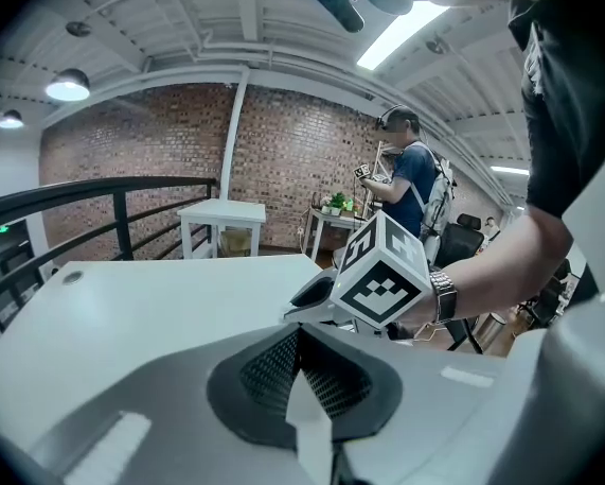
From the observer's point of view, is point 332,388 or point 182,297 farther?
point 182,297

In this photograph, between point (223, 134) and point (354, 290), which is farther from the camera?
point (223, 134)

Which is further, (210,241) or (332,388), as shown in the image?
(210,241)

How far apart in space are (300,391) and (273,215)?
2307 millimetres

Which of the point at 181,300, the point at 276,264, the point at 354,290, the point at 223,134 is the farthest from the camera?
the point at 223,134

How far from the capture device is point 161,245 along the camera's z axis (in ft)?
6.96

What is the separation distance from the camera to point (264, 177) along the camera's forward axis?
214.5cm

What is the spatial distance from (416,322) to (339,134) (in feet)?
8.61

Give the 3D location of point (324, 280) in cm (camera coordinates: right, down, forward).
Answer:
(3.3, 5.7, 23.3)

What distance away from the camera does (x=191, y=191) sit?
2.00 metres

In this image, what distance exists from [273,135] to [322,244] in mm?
1830

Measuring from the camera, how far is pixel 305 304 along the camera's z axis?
0.26 metres

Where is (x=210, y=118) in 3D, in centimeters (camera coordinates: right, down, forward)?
(-126.3, -171.4, 171.4)

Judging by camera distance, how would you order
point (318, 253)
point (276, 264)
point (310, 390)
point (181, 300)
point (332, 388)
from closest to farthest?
point (332, 388) < point (310, 390) < point (181, 300) < point (276, 264) < point (318, 253)

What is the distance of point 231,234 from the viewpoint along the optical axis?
201.1cm

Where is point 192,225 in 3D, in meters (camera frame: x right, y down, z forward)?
(-1.659, -0.264, 2.138)

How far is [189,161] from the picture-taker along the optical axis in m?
1.85

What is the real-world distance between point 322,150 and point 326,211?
0.99m

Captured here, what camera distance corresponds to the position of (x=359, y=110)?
6.513 feet

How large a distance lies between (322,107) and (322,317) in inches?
106.41

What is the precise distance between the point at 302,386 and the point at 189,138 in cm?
276.5

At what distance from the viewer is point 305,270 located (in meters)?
0.49

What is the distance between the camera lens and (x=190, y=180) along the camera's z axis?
1.32 metres
